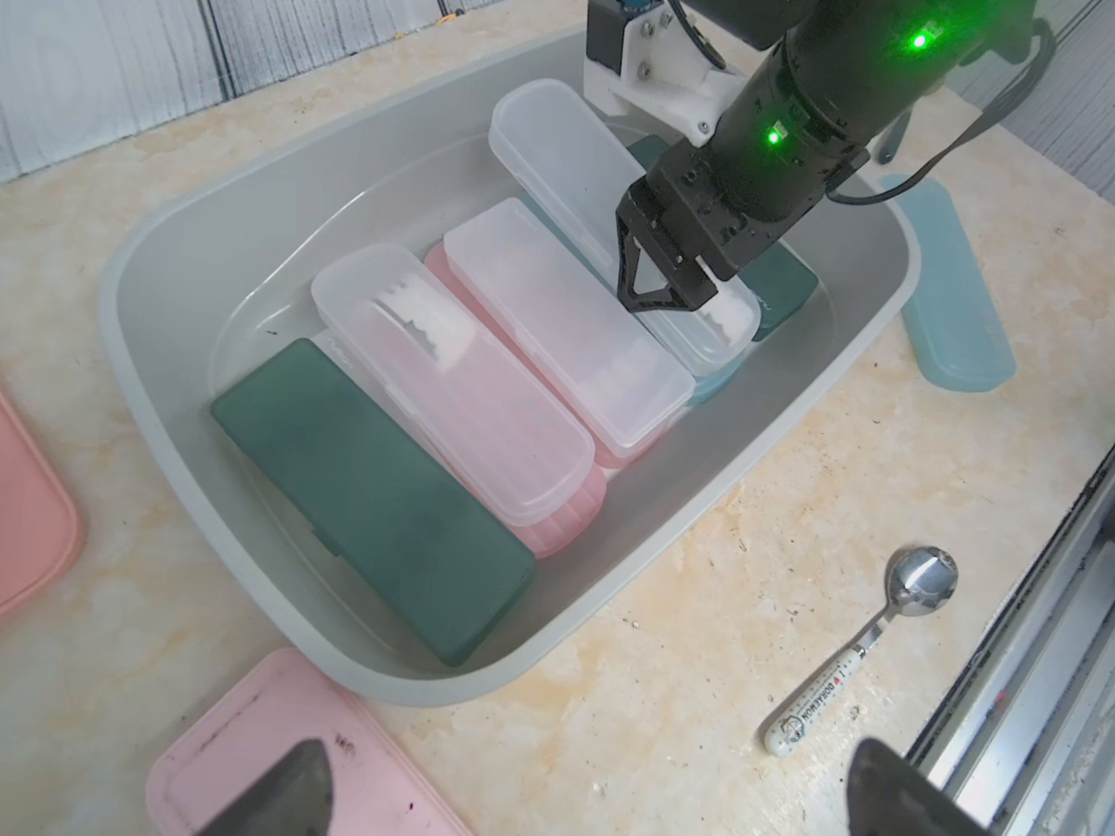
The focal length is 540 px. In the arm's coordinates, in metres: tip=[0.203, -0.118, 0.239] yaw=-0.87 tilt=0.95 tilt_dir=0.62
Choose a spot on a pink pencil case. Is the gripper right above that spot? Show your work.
Pink pencil case: pixel (383, 800)
Going straight down, the gripper lands at: (526, 745)
Gap right in the image ≈ -0.069 m
Gap up in the image ≈ -0.021 m
Image right, in the arm's axes = (cos(yaw), sin(yaw)) = (cos(-0.87), sin(-0.87)) = (0.645, -0.764)
Image up, in the arm's axes = (-sin(yaw), cos(yaw)) = (0.764, 0.645)
Move = gap right · image right + gap up · image up = -0.069 · (0.645, -0.764) + (-0.021) · (0.764, 0.645) = (-0.061, 0.039) m
New position = tip + move = (0.203, -0.118) + (-0.061, 0.039) = (0.142, -0.079) m
Distance to move = √((-0.061)² + 0.039²) = 0.072 m
Lined up (within 0.02 m)? 0.072 ≥ 0.02, so no
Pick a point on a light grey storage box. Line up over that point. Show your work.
Light grey storage box: pixel (156, 227)
Going straight down, the gripper lands at: (526, 745)
Gap right in the image ≈ -0.216 m
Gap up in the image ≈ 0.239 m
Image right, in the arm's axes = (cos(yaw), sin(yaw)) = (cos(-0.87), sin(-0.87)) = (0.645, -0.764)
Image up, in the arm's axes = (-sin(yaw), cos(yaw)) = (0.764, 0.645)
Move = gap right · image right + gap up · image up = -0.216 · (0.645, -0.764) + 0.239 · (0.764, 0.645) = (0.043, 0.319) m
New position = tip + move = (0.203, -0.118) + (0.043, 0.319) = (0.246, 0.201) m
Distance to move = √(0.043² + 0.319²) = 0.322 m
Lined up before the move (within 0.02 m)? 0.322 ≥ 0.02, so no
